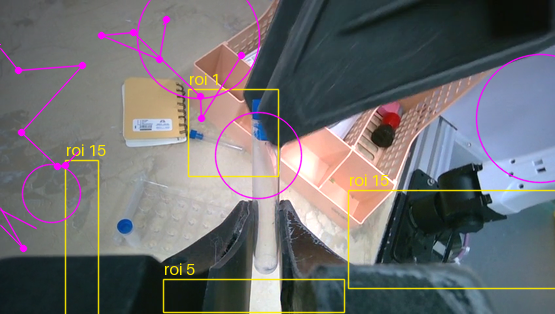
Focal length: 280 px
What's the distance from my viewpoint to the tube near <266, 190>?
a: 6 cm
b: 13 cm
b
